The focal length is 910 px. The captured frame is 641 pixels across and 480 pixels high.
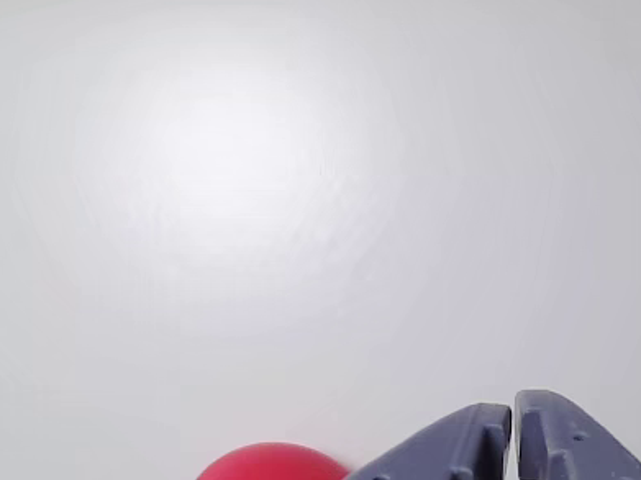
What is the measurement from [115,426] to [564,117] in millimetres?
197

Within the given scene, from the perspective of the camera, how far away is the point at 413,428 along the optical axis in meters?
0.30

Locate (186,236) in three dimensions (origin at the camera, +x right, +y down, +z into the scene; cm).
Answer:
(-4.9, -0.1, 31.9)

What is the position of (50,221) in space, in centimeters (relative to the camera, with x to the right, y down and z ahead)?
(-10.5, -0.7, 32.6)

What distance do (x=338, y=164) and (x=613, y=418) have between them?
0.428 ft

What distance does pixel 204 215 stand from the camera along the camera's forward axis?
1.046ft

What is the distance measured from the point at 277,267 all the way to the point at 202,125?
60 mm

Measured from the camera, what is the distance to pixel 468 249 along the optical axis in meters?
0.31

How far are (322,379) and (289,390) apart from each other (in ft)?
0.04

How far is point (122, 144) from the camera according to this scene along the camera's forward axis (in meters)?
0.33

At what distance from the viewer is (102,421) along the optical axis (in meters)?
0.31

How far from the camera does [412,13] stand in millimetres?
320

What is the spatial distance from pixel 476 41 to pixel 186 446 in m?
0.18

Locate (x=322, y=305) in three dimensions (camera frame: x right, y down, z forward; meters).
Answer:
(0.000, 0.022, 0.310)

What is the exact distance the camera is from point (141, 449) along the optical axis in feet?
1.02

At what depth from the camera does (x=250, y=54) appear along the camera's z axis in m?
0.33

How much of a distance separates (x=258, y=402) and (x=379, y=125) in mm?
106

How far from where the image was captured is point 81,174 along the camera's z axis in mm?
327
